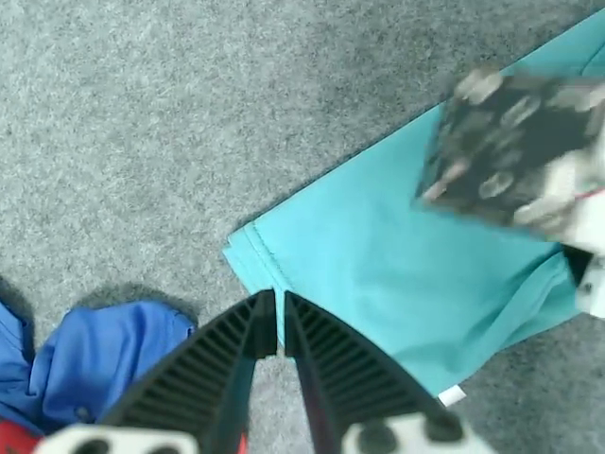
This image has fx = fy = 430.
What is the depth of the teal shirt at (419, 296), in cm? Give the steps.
Real span ≈ 14.3 cm
Edges: (338, 166), (469, 375)
Span in pixels = √((469 − 338)² + (375 − 166)²) = 247 px
Depth = focal length × real span ÷ span in pixels = 430 × 14.3 ÷ 247 = 24.9 cm
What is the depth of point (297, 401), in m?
0.272
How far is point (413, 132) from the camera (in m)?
0.248
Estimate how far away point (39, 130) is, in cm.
28.8
